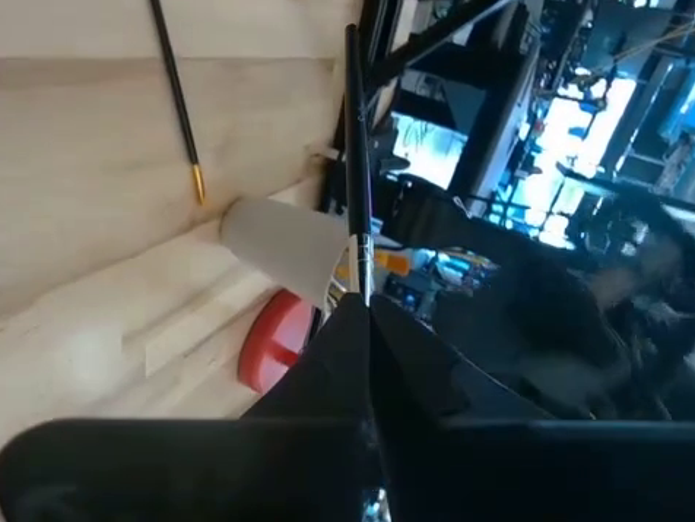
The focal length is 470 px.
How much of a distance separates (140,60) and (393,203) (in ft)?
1.181

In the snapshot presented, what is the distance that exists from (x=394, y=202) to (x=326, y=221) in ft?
0.646

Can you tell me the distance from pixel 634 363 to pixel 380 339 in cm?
15.1

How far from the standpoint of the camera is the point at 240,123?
0.400 metres

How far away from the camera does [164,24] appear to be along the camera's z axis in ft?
0.936

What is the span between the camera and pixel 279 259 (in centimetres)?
40.9

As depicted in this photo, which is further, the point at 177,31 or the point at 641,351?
the point at 177,31

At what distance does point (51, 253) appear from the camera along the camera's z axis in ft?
0.906

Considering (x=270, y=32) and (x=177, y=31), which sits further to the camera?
(x=270, y=32)

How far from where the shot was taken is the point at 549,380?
0.594ft

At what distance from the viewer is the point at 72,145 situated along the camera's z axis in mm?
262

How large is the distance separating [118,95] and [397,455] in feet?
0.914

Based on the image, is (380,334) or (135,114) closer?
(380,334)

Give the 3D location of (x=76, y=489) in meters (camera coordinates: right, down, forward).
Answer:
(-0.019, 0.016, 0.033)

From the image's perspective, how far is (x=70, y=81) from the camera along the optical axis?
0.806ft

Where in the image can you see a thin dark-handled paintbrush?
[358,174]

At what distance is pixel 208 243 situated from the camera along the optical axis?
0.426 meters

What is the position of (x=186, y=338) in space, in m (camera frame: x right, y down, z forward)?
(-0.158, 0.075, 0.454)
